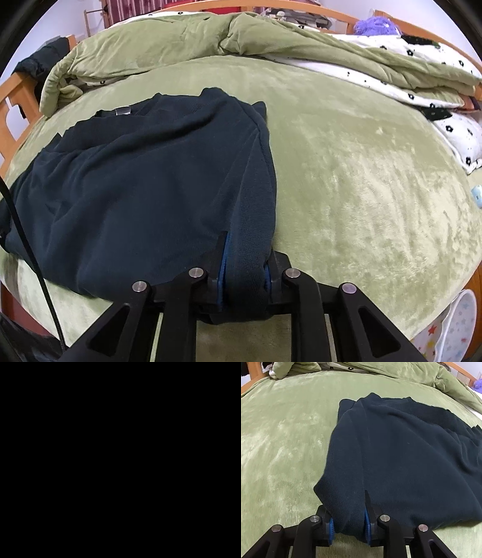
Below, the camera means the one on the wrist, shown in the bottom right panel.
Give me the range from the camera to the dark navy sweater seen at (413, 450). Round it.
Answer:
Close to 18cm.
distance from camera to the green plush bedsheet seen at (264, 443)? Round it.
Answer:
That's 19cm.
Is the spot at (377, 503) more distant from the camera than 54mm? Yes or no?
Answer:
yes
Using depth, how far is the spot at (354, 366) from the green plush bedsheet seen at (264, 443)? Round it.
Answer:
I get 55cm.
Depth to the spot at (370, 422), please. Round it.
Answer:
Around 20cm.
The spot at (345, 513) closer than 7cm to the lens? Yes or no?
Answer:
no
